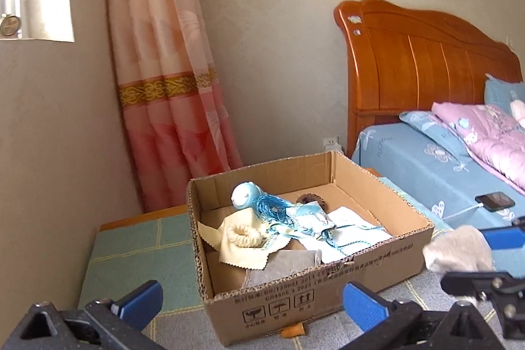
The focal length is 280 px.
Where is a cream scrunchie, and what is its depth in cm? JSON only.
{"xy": [242, 235], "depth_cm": 36.4}
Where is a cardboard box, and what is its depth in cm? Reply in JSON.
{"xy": [311, 294], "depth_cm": 24.7}
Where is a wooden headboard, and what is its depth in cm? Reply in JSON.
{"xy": [409, 59], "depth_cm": 102.7}
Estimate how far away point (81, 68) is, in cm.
43.7
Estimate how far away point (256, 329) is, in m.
0.26
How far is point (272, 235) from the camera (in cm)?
35.9
